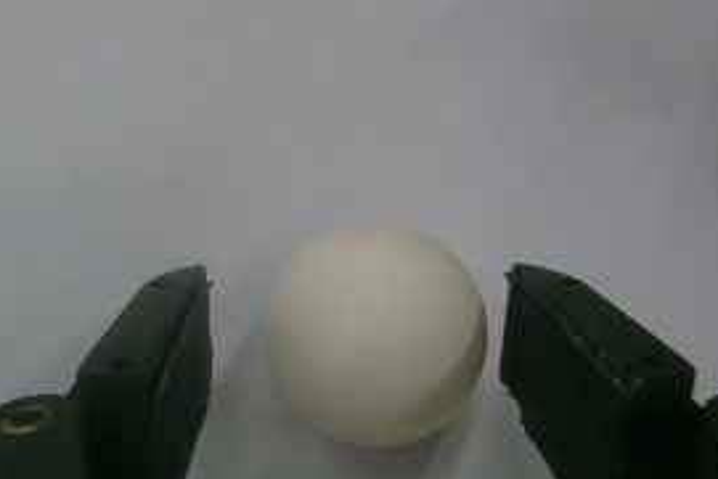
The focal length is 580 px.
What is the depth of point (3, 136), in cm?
15.6
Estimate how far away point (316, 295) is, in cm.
8.4
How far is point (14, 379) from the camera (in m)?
0.12
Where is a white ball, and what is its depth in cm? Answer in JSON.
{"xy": [377, 334], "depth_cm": 9.1}
